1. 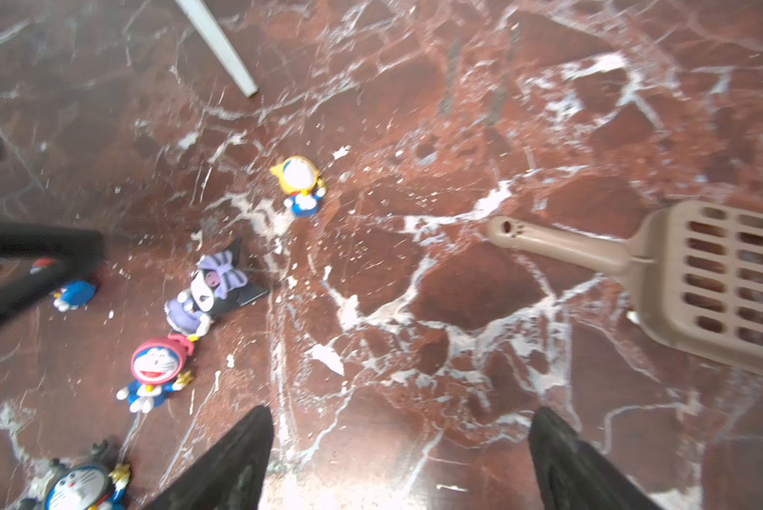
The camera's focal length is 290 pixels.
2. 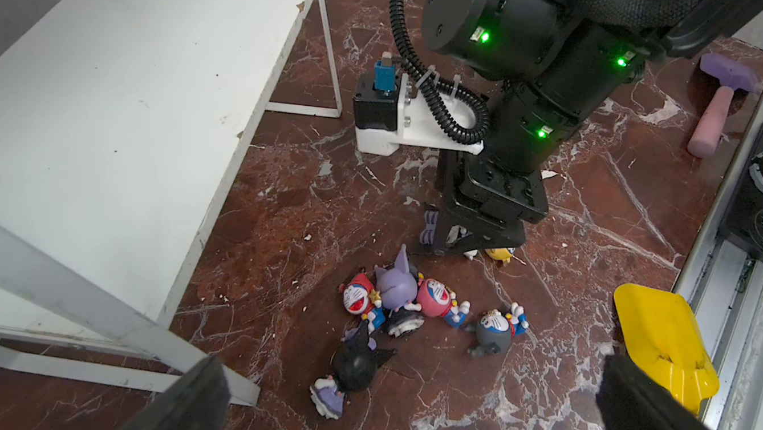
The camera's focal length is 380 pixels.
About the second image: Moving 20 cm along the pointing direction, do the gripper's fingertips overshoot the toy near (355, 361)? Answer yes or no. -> Yes.
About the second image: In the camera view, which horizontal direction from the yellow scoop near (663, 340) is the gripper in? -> Left.
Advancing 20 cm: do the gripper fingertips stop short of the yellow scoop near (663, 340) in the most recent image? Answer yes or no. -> No.
